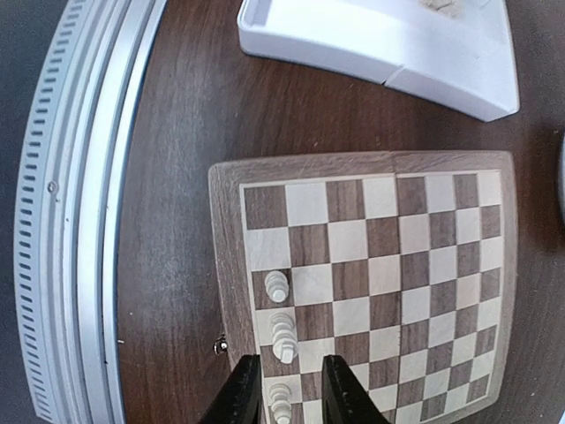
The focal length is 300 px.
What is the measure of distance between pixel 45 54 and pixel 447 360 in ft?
1.675

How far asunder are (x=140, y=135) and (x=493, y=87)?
35.1 centimetres

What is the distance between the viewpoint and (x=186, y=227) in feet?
0.771

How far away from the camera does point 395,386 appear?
0.746 ft

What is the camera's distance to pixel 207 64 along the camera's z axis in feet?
0.774

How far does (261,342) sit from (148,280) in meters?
0.108

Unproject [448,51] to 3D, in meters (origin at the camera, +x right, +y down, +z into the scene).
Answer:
(0.169, -0.166, 0.253)

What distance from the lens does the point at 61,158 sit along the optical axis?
220 mm

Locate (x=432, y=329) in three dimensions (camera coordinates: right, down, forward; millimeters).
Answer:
(128, 106, 230)

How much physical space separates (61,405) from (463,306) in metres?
0.434

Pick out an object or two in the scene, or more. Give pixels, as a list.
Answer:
- edge file (273, 338)

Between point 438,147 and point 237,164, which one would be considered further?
point 438,147

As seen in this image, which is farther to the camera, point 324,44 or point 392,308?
point 392,308

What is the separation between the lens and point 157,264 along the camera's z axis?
233mm

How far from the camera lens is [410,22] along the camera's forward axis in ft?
0.817

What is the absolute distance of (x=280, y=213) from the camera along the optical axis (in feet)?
0.714

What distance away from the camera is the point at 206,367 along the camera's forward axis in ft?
0.776
